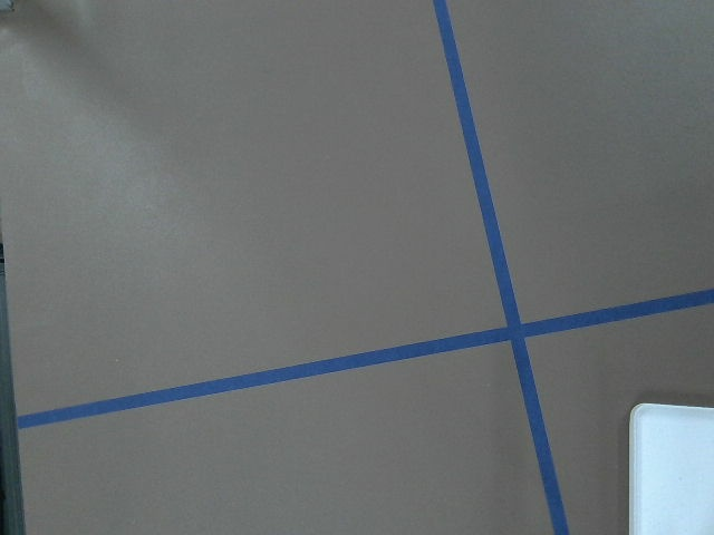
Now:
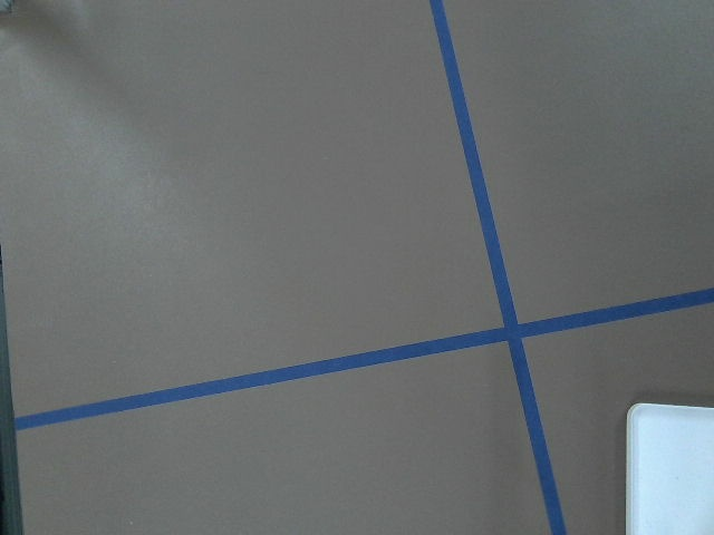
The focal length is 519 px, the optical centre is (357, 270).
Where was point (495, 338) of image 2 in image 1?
[498, 337]
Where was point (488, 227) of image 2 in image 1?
[491, 227]
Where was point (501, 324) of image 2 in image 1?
[504, 324]
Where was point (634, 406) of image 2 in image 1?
[637, 406]
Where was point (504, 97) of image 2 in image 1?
[507, 96]
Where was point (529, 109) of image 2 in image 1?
[532, 109]
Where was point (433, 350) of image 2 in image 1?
[436, 350]
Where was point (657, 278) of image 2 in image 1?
[661, 277]
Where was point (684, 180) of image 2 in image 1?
[688, 179]
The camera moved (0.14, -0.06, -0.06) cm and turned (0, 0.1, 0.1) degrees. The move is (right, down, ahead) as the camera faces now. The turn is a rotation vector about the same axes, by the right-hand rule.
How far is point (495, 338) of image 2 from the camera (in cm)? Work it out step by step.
In image 1: (498, 337)
Lens distortion: small
Without the rotation = (498, 337) rotated by (0, -0.1, -0.1) degrees = (497, 337)
Disparity in x = 497 - 495 = 2 px, too small to triangulate
Estimated depth ~ 37.9 cm
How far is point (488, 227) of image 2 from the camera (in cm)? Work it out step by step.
In image 1: (491, 227)
Lens distortion: small
Without the rotation = (491, 227) rotated by (0, -0.1, -0.1) degrees = (490, 227)
Disparity in x = 490 - 488 = 2 px, too small to triangulate
Estimated depth ~ 39.2 cm
